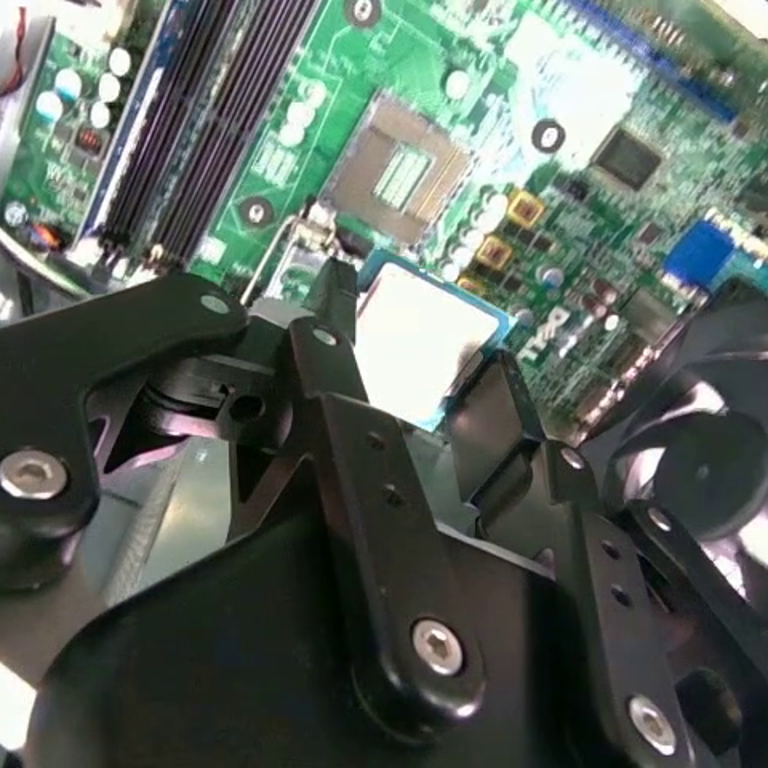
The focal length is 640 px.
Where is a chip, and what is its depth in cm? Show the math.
Pixel: (626, 159)
Endpoints: (603, 143), (651, 176)
Span in the image = √((651 − 603)² + (176 − 143)²) = 58 px
Real span ≈ 2.2 cm
Depth = focal length × real span ÷ span in the image = 640 × 2.2 ÷ 58 = 24.3 cm
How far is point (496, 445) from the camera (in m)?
0.133
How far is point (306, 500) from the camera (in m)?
0.087
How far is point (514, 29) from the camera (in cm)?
20.2
